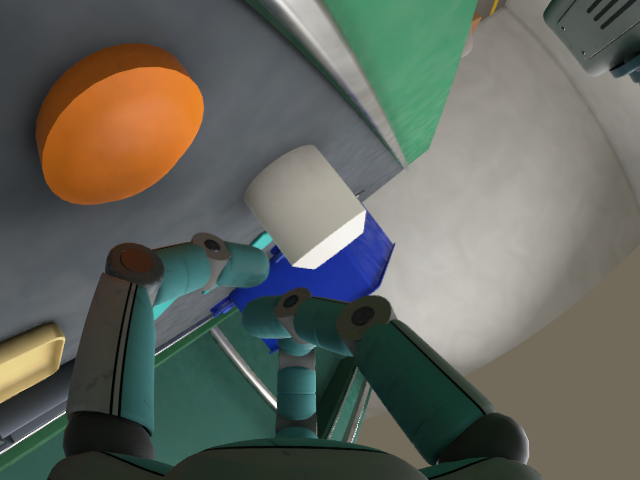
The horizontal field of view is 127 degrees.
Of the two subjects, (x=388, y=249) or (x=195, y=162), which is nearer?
(x=195, y=162)

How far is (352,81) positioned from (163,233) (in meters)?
0.177

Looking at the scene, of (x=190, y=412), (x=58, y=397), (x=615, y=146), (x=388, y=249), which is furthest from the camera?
(x=615, y=146)

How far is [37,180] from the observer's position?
2.88 inches

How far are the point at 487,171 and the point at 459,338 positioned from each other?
175.0cm

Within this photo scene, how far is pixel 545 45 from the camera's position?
1.817 metres

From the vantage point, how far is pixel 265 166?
0.782ft

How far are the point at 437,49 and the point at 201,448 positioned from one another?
71.96 inches

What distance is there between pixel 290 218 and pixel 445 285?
2818mm

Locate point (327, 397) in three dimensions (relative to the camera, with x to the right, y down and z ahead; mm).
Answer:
(62, 1300, 2147)

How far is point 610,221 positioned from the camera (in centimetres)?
194.6

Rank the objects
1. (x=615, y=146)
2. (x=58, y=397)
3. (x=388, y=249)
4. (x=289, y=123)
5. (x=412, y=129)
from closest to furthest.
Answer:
(x=289, y=123) < (x=58, y=397) < (x=412, y=129) < (x=388, y=249) < (x=615, y=146)

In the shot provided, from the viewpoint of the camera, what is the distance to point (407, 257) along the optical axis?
278.1 cm

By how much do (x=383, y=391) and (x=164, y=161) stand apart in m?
0.110

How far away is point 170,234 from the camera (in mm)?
219

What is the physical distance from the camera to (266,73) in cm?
12.7

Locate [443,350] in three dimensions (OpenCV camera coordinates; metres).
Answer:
(1.357, 1.214, 2.824)

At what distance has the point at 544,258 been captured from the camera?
7.551 feet

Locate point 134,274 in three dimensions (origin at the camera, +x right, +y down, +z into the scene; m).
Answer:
(-0.060, 0.011, 0.080)

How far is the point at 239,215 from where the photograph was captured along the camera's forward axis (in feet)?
1.011

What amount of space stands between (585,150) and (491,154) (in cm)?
112.2

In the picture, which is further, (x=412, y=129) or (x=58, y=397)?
(x=412, y=129)
